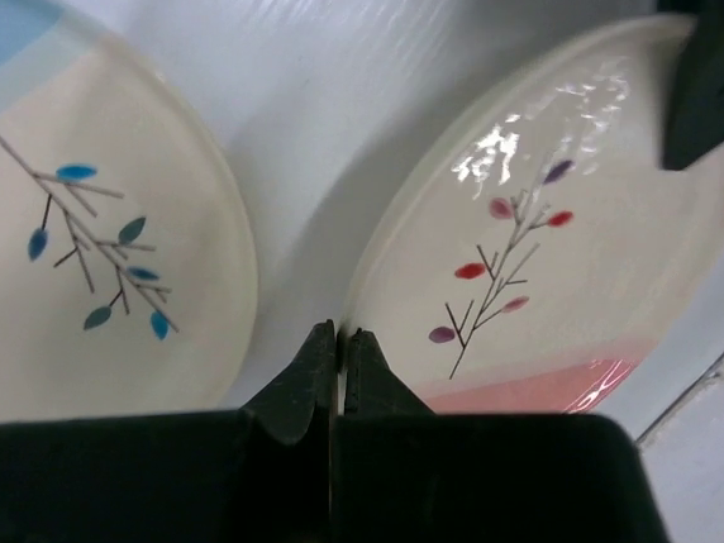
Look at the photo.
Query: Tell me how far into the scene the spot at pixel (286, 200) sits, measured from the camera. Report lengths in inches. Just the number.
Result: 7.9
Query: Tell me how far into the scene the spot at pixel (381, 22) sits, measured from the camera. Report lengths in inches. Just the number.
Result: 7.1
Query: Tell me how far into the scene the spot at pixel (28, 333) sits, measured from the camera. Report lengths in inches. Just the number.
Result: 7.8
Query: Tell me how far into the scene the spot at pixel (375, 17) sits, measured from the camera. Report lengths in inches. Just the number.
Result: 7.1
Query: Tell me how far into the scene the spot at pixel (125, 262) sits, measured from the camera. Report lengths in inches. Just the number.
Result: 7.6
Query: Tell me how far into the scene the spot at pixel (557, 90) sits, measured from the camera. Report lengths in inches. Just the number.
Result: 6.3
